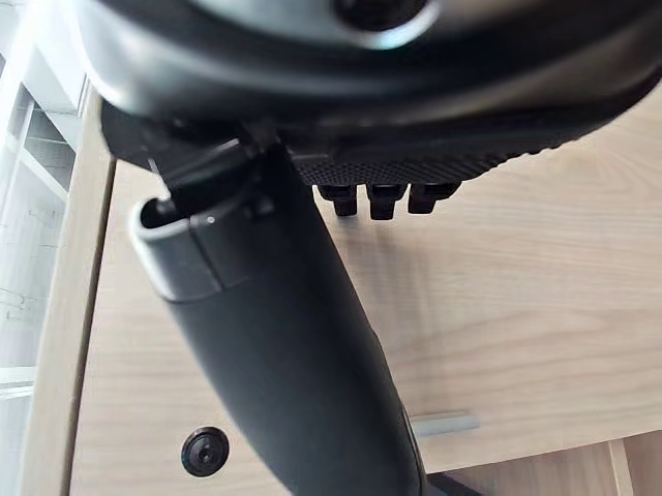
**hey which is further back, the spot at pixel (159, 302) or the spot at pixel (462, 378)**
It would be the spot at pixel (462, 378).

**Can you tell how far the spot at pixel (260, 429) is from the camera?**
I'd estimate 63 millimeters.

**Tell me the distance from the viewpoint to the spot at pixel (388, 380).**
It's about 81 millimeters away.

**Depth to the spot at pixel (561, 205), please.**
About 276 millimeters.

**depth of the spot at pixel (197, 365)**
160 millimeters, roughly.

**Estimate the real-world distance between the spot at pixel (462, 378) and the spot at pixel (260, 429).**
Roughly 179 millimeters in a straight line.

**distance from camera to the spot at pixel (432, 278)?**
Estimated at 217 millimeters.

